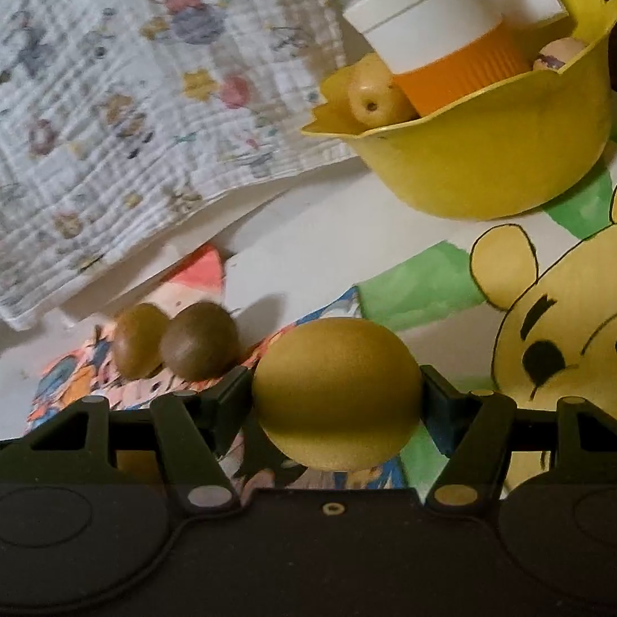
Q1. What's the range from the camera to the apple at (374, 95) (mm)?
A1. 257 mm

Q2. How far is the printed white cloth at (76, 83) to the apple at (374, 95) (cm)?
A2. 25.1 cm

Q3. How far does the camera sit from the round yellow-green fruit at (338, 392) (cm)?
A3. 11.2 cm

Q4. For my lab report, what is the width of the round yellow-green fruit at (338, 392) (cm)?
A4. 5.0 cm

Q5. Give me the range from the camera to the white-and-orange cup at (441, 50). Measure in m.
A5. 0.190 m

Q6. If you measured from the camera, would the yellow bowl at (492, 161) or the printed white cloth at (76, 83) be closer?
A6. The yellow bowl

